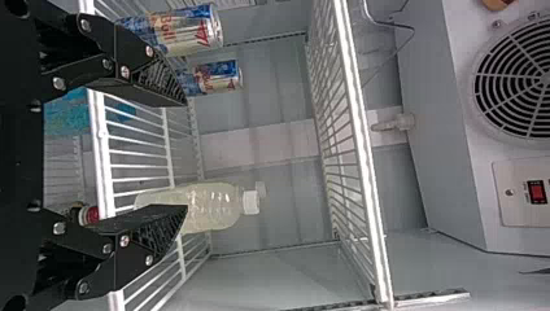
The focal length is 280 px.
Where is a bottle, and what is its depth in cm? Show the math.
Position in the image: (218, 201)
Opposite edges: (198, 183), (203, 230)
Apparent size = √((203 - 198)² + (230 - 183)²) = 47 px
Physical size ≈ 6.0 cm
Distance = focal length · physical size / apparent size = 280 · 6.0 / 47 = 35.7 cm
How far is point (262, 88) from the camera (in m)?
0.658
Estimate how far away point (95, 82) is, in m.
0.122
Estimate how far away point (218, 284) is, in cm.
45.1
